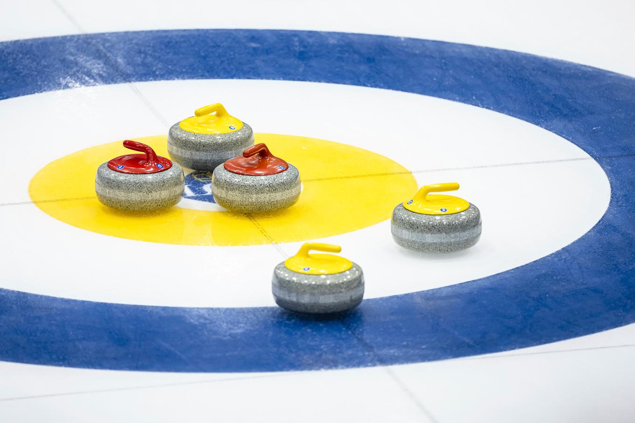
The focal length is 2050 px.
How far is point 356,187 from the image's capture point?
1609 cm

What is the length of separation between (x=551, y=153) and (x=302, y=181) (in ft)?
9.26

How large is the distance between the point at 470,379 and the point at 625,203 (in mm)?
5447

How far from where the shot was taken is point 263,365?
10562 mm

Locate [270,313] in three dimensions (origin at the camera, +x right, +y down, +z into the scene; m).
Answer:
(-0.27, 0.58, 11.69)

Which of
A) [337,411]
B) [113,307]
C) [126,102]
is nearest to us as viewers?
[337,411]

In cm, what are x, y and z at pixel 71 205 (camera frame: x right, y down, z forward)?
(-181, -4, 1508)

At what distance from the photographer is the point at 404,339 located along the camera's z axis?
11180 millimetres

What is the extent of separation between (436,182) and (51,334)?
5858mm

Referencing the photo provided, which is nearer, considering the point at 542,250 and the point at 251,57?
the point at 542,250

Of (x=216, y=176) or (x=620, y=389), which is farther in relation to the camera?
(x=216, y=176)

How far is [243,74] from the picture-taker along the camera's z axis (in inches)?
886

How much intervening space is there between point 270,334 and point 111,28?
13.6m

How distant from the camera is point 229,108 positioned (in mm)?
20359

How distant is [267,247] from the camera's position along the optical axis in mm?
13680

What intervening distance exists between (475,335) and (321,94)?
408 inches

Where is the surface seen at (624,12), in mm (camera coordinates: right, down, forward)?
(4013, -2593, 26797)

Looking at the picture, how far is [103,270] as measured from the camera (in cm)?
1289

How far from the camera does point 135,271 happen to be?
12.9m

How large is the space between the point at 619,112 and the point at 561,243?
6.64m

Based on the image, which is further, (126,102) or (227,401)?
(126,102)

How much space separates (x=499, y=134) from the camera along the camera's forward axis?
19078 mm

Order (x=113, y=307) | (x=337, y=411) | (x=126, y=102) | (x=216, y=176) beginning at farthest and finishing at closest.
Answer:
(x=126, y=102) → (x=216, y=176) → (x=113, y=307) → (x=337, y=411)
